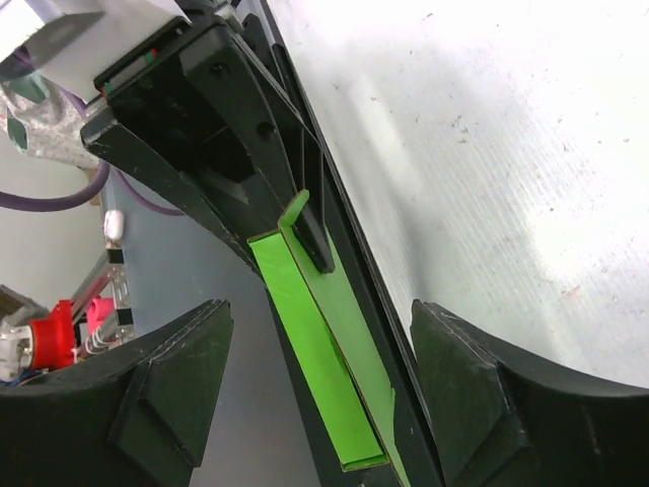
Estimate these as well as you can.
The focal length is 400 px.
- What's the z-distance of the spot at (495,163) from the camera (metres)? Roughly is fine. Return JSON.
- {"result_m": 0.28}
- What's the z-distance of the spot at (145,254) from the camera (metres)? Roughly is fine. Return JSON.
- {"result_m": 0.69}
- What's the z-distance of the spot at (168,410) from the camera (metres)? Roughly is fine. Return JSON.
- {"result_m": 0.09}
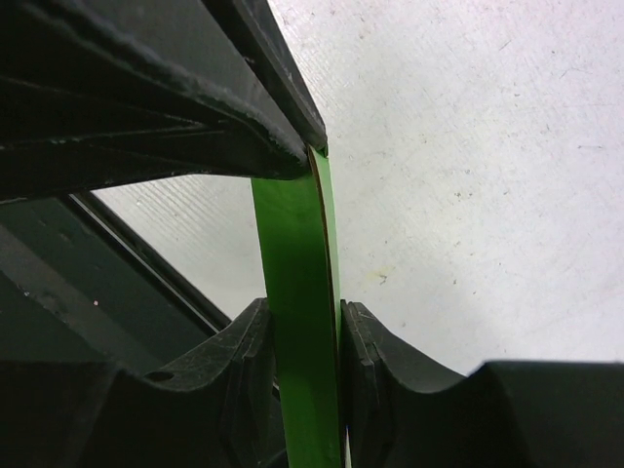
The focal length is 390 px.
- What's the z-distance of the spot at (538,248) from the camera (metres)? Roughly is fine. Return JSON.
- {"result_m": 0.31}
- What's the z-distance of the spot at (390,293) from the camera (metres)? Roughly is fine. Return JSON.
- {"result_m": 0.30}
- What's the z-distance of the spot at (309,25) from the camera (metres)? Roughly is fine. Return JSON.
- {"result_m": 0.24}
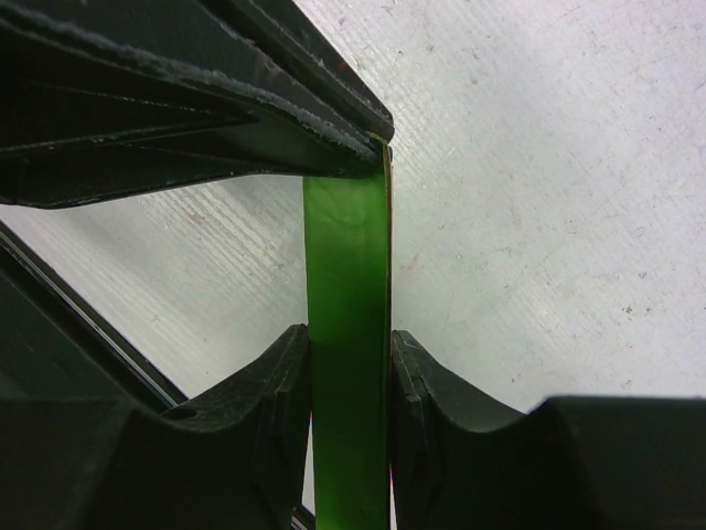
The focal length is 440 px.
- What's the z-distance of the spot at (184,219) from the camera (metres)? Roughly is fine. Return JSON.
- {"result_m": 0.20}
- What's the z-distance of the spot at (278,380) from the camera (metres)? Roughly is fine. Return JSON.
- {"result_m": 0.10}
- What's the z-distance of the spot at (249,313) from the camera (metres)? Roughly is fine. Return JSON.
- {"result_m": 0.21}
